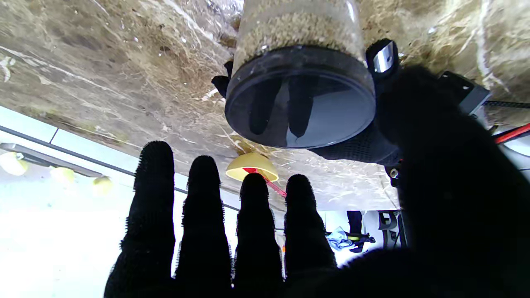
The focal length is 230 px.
Operator: i wonder if the dark round lid is wider than 14 cm
(A) No
(B) Yes
Robot: (A)
